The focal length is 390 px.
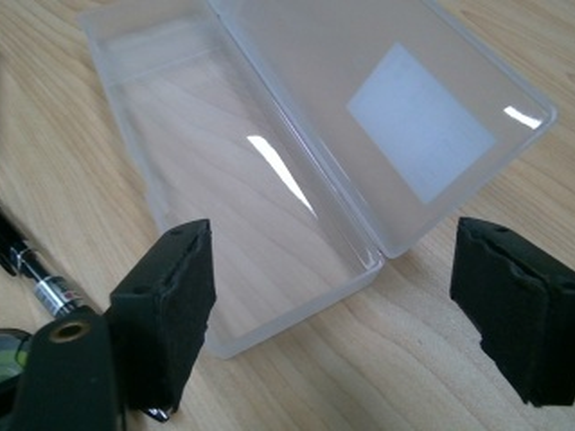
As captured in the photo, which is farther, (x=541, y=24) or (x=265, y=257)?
(x=541, y=24)

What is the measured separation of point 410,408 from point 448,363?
0.02m

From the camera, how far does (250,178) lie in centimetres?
18.9

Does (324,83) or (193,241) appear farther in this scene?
(324,83)

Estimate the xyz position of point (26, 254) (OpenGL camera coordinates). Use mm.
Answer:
(-109, -16, -165)

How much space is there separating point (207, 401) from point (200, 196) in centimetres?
8.8

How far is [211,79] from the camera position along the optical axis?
0.22 m

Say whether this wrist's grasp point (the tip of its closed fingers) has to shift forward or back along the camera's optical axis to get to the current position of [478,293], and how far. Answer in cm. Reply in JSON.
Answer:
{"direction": "back", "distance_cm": 2.6}

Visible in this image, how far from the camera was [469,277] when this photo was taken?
89 mm

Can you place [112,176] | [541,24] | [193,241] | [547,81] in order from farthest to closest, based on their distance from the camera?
1. [541,24]
2. [547,81]
3. [112,176]
4. [193,241]

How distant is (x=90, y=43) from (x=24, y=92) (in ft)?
0.15

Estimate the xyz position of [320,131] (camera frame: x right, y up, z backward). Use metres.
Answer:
(0.017, 0.043, -0.202)

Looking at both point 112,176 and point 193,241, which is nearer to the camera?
point 193,241

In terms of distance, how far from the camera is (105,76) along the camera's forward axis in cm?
22.4

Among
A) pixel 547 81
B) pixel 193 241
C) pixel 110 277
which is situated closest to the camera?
pixel 193 241

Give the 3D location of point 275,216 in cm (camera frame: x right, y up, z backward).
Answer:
(-0.5, 0.0, -17.8)

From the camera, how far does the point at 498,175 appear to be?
18.5 cm

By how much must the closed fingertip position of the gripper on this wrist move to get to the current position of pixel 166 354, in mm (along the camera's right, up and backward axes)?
(-33, -17, 45)

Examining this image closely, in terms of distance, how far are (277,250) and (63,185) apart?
0.11 meters

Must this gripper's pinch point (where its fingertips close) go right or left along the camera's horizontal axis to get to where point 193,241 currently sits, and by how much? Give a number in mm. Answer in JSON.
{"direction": "left", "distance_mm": 33}

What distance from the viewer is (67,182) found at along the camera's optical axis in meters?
0.19

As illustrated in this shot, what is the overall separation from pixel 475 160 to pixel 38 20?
279mm

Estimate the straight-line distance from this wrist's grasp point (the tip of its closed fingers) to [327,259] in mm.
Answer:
57

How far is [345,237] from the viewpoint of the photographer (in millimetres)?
172

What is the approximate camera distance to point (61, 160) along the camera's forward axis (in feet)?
0.65

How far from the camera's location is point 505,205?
0.581 ft
